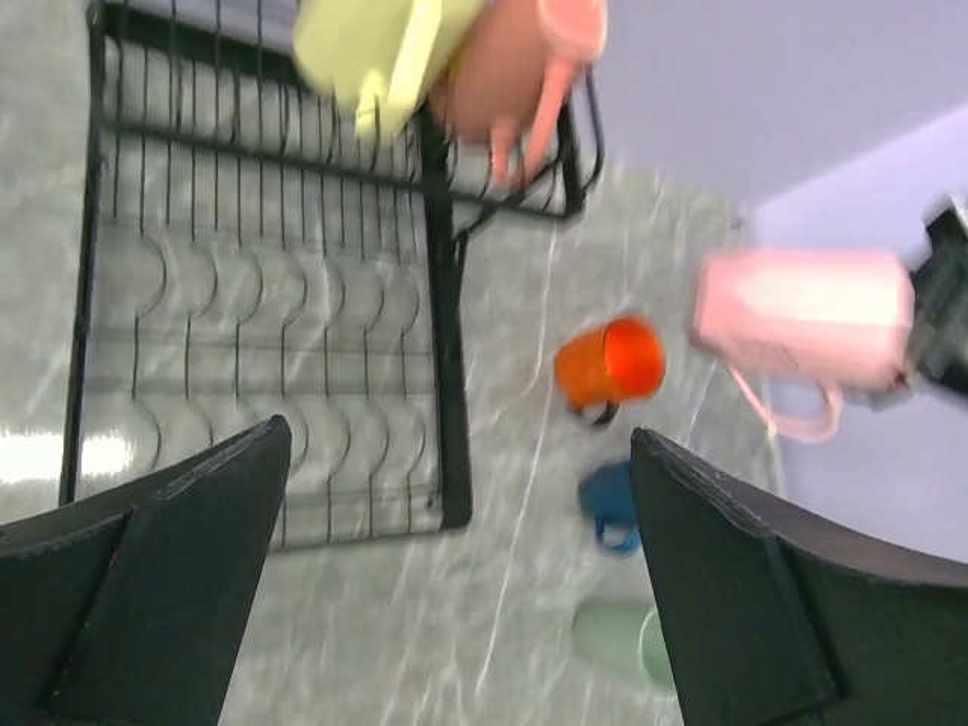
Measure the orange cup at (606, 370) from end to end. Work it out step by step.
True span ≈ 11.5 cm
Edges: (566, 396), (658, 337)
Span in the image = sqrt((658 - 566)^2 + (396 - 337)^2) = 109 px
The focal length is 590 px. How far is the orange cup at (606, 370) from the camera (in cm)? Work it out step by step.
Distance = focal length * true span / span in the image = 590 * 11.5 / 109 = 62.2 cm
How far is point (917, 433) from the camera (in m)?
0.735
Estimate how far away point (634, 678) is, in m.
0.512
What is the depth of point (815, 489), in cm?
83.8
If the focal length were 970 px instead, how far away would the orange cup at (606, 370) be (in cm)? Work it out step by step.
Distance = focal length * true span / span in the image = 970 * 11.5 / 109 = 102.3 cm
